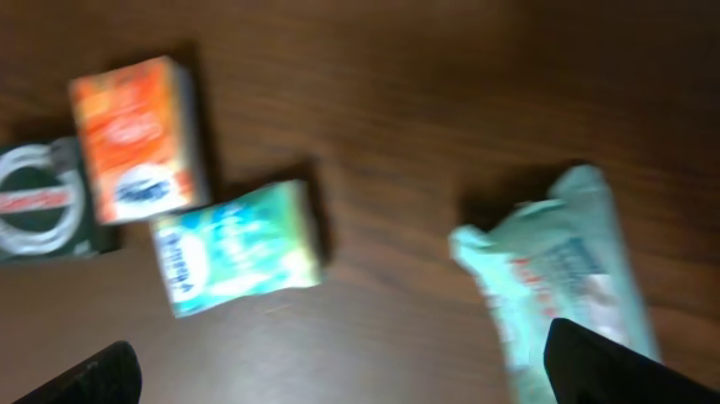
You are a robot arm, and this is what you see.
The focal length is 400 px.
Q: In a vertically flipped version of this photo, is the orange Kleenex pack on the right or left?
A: left
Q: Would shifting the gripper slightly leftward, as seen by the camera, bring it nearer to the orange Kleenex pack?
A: yes
